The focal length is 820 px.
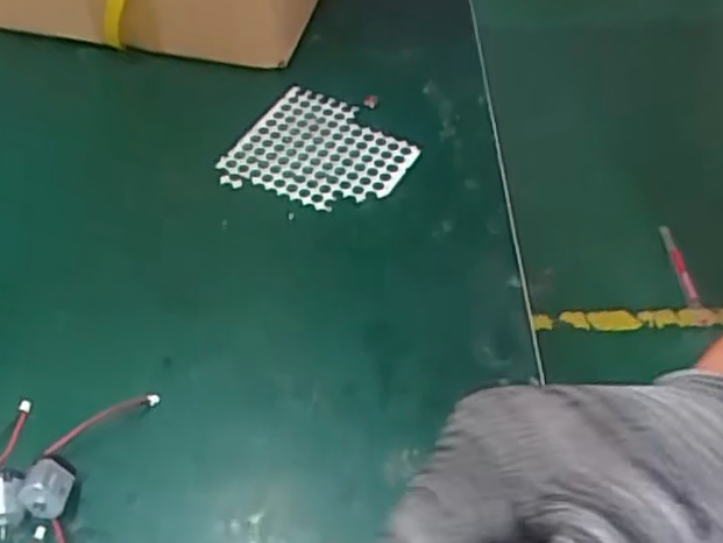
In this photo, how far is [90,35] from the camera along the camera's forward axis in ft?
1.821

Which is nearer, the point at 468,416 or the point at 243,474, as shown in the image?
the point at 468,416

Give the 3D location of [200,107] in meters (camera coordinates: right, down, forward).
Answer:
(-0.101, -0.103, 0.515)

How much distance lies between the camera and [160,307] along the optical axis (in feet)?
1.376

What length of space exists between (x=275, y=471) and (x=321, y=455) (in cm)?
2.3

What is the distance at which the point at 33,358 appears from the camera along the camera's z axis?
0.396 meters

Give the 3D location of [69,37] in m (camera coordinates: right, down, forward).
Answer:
(-0.202, -0.161, 0.562)

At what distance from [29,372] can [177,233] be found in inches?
4.21

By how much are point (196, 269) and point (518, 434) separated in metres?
0.245

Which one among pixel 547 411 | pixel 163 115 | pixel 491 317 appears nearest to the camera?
pixel 547 411

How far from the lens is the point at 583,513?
217 millimetres

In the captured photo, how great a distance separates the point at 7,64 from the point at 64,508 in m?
0.316

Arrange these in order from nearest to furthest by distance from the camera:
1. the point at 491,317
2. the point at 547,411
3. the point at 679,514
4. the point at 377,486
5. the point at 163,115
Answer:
the point at 679,514 < the point at 547,411 < the point at 377,486 < the point at 491,317 < the point at 163,115

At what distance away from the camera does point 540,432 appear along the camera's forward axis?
23.3cm

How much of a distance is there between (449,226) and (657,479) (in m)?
0.267

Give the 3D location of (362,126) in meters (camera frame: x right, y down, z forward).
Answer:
(0.001, -0.091, 0.518)

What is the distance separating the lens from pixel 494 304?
426 mm

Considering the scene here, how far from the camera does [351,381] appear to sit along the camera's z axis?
1.334 ft

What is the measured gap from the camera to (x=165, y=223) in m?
0.450

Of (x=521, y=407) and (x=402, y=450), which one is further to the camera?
(x=402, y=450)

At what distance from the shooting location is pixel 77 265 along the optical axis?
16.55 inches

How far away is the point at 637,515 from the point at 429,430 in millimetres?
172

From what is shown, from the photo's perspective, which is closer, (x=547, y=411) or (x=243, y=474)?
(x=547, y=411)
